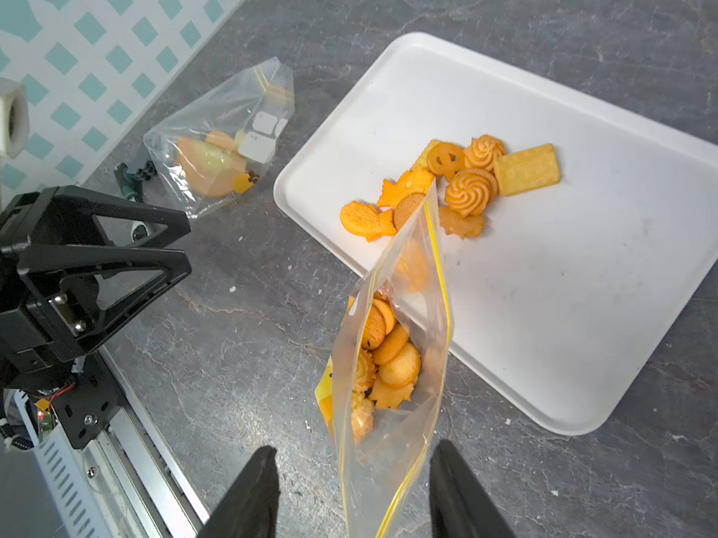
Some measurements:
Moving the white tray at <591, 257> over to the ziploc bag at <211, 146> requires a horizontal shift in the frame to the left.
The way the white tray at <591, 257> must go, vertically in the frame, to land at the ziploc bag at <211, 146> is up.
